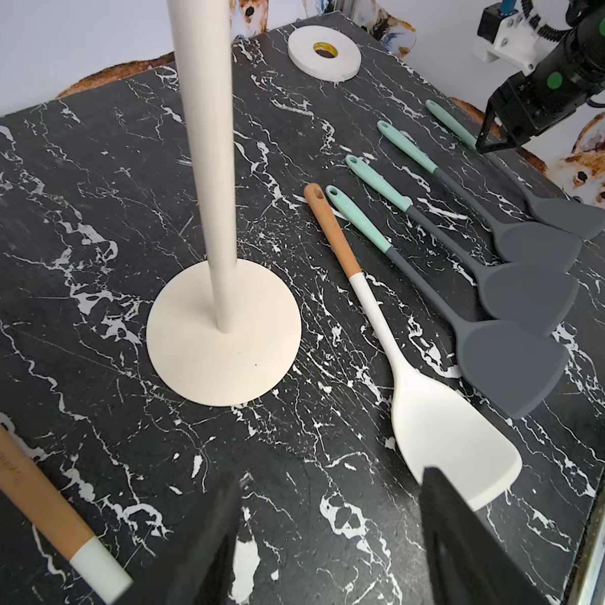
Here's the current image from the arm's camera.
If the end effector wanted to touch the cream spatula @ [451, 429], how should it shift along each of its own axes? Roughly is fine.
0.11 meters right / 0.15 meters down / 0.16 meters forward.

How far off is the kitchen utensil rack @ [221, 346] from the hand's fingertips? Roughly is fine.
0.23 meters.

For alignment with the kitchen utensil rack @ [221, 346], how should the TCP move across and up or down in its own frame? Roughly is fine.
0.10 meters left / 0.09 meters down.

